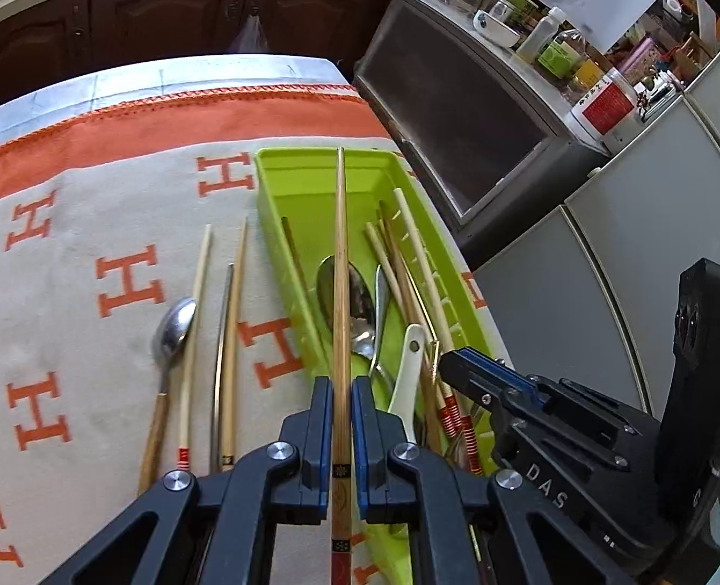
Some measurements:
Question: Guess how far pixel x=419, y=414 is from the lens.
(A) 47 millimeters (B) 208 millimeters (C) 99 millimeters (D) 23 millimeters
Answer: (B)

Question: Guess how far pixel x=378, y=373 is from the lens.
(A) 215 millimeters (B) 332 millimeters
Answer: (A)

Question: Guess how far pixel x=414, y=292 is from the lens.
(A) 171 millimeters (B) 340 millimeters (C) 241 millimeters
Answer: (C)

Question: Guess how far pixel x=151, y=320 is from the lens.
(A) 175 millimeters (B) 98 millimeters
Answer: (A)

